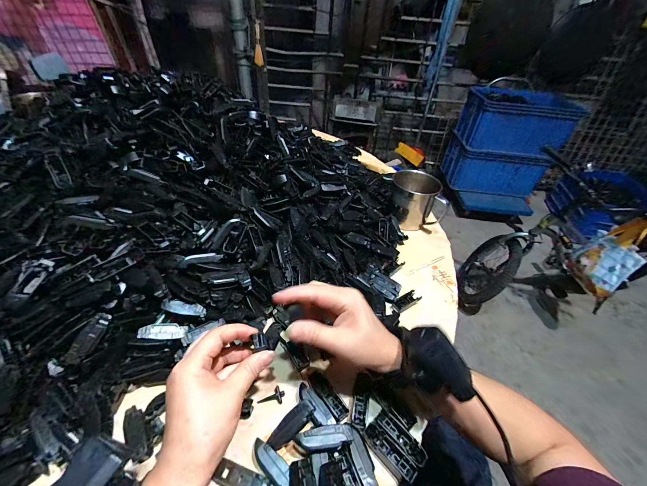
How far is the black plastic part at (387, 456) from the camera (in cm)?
27.5
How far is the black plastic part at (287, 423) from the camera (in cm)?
27.7
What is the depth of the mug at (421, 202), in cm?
55.5
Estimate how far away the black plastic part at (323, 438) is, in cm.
26.0
